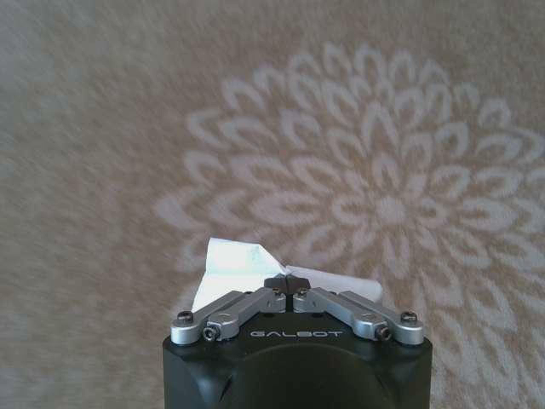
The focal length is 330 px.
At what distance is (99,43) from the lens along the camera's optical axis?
1.214 feet

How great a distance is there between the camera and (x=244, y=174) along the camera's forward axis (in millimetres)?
338

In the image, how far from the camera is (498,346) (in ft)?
1.005

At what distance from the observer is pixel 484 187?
366mm

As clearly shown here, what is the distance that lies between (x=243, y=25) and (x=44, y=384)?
1.357ft

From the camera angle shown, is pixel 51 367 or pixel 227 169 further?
pixel 227 169

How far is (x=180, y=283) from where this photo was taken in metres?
0.295

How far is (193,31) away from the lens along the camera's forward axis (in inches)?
15.45

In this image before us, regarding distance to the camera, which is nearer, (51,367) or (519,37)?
(51,367)

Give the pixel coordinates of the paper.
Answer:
[234,260]

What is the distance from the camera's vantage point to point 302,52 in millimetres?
401

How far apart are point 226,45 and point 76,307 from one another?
1.041 feet

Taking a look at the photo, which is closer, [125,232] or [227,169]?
[125,232]

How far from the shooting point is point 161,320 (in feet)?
0.925

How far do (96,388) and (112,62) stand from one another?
1.053ft

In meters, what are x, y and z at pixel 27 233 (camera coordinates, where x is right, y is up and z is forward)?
(-0.212, -0.024, 0.293)

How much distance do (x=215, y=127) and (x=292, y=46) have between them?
0.149m

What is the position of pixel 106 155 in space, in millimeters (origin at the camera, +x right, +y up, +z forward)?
(-158, 51, 328)
